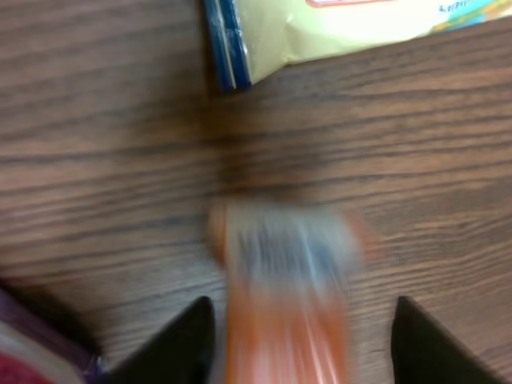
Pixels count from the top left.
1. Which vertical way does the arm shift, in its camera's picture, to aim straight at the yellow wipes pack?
Up
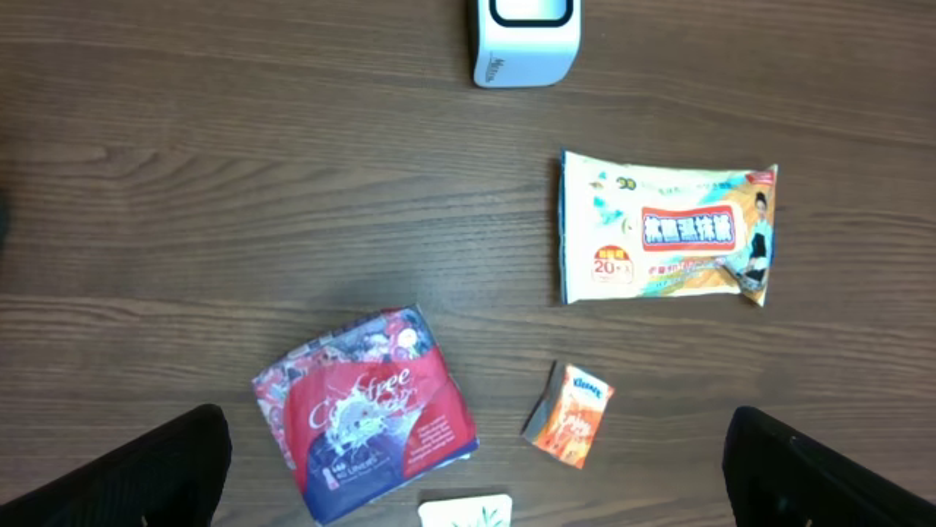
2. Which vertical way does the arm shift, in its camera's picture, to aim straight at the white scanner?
Up
